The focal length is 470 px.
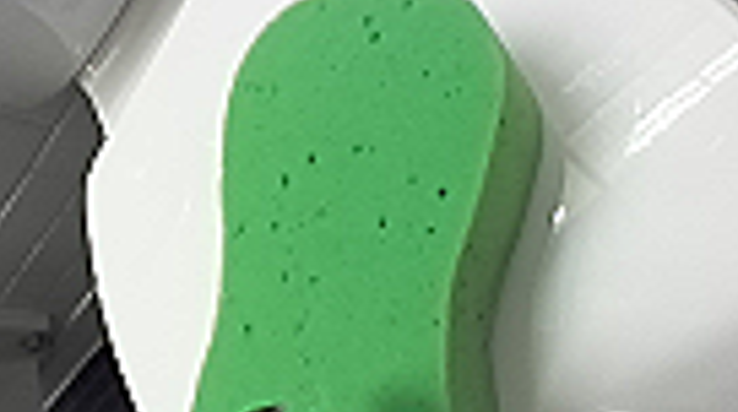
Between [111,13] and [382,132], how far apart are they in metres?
0.270

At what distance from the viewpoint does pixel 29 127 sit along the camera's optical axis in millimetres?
634

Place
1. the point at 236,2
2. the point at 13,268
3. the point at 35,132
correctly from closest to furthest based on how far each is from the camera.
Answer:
the point at 236,2 < the point at 35,132 < the point at 13,268

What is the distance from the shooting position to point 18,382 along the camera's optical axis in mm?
889

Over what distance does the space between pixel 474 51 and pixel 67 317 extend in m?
1.079

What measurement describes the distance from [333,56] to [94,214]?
0.273 meters

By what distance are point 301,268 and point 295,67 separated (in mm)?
78

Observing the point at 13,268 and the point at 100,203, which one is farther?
the point at 13,268

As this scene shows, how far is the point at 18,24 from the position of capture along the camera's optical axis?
0.310 m

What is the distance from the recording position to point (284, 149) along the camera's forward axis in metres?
0.184

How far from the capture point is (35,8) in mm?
305

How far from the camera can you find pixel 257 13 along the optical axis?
0.321m

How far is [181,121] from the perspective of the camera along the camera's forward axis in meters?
0.336

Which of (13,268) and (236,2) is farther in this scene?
(13,268)

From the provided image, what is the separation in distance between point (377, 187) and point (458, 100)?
39mm

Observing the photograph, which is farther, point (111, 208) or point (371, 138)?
point (111, 208)

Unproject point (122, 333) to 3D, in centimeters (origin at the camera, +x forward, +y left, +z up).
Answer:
(32.0, 17.1, -8.8)

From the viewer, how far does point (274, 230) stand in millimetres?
182

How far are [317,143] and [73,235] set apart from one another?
2.673 ft

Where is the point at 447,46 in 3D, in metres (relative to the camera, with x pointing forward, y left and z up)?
(0.158, -0.026, 0.053)

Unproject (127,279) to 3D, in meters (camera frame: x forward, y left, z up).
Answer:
(0.333, 0.173, -0.052)

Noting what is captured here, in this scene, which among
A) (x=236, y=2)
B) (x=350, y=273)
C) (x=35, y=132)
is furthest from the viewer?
(x=35, y=132)

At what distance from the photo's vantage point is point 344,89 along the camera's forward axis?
0.175 m
